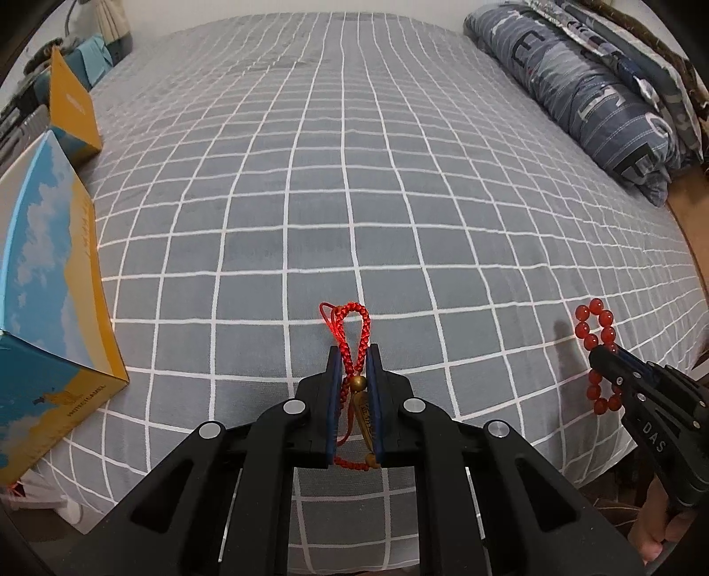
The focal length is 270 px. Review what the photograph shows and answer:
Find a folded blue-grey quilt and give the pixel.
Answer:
(590, 84)

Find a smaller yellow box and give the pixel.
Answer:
(71,107)

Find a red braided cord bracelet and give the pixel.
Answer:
[352, 337]

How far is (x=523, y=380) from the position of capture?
0.161 meters

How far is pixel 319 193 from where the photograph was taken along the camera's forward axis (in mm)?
213

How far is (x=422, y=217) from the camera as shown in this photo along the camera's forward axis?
0.703ft

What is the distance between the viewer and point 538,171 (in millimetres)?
290

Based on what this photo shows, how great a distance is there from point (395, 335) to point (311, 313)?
0.054 meters

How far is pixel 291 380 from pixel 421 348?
0.267ft

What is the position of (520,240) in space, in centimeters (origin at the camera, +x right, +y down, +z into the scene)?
(15.9, -4.8, 22.1)

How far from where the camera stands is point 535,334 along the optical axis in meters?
0.179

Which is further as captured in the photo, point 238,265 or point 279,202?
point 279,202

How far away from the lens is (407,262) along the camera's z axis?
19.3 cm

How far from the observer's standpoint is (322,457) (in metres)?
0.061

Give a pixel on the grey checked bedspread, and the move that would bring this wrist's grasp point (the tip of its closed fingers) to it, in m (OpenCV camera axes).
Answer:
(355, 200), offset (0.002, -0.109, 0.083)

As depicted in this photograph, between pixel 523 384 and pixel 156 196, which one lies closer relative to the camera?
pixel 523 384

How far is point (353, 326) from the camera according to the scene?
168 millimetres

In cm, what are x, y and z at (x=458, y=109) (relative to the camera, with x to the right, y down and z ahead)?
(17.7, -30.5, 35.6)

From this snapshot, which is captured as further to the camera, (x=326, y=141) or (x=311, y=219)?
(x=326, y=141)

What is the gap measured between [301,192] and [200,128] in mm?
203

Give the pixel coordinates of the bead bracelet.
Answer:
[594,328]

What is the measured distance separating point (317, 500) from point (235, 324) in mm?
117
